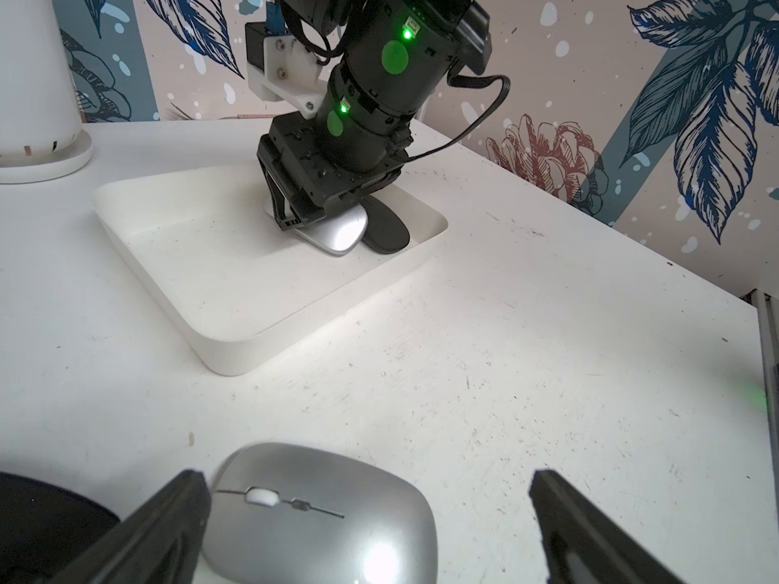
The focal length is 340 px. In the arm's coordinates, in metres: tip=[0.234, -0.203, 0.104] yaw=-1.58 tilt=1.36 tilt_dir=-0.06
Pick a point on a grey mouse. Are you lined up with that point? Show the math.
Grey mouse: at (318, 526)
Going straight down, the gripper lands at: (332, 565)
Offset right in the picture ~ -0.007 m
Offset up in the picture ~ 0.013 m
Picture right, in the arm's axes = (cos(yaw), sin(yaw)) = (cos(-1.58), sin(-1.58)) = (-0.009, -1.000)
Picture up, in the arm's axes = (-sin(yaw), cos(yaw)) = (1.000, -0.009)
Move = offset right * picture right + offset up * picture up = -0.007 * (-0.009, -1.000) + 0.013 * (1.000, -0.009) = (0.013, 0.007) m
New position = tip + move = (0.234, -0.203) + (0.013, 0.007) = (0.247, -0.196) m
Length of the move = sqrt(0.013**2 + 0.007**2) = 0.015 m
Lined up (within 0.02 m)? 0.015 < 0.02, so yes
